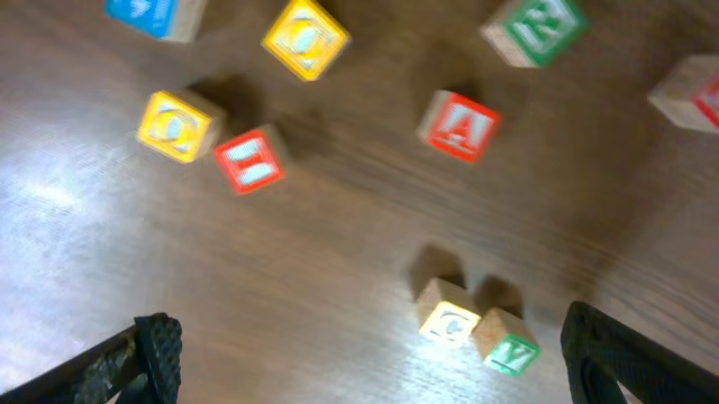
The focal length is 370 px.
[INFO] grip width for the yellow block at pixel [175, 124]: 3.3 cm.
